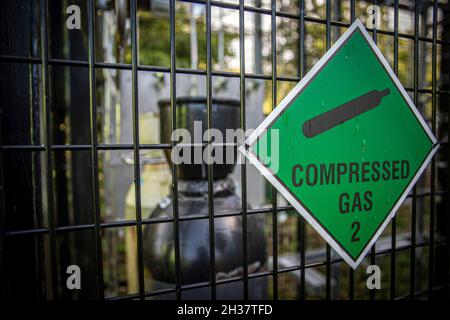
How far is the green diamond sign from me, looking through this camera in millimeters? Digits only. 515
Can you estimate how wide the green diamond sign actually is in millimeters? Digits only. 330
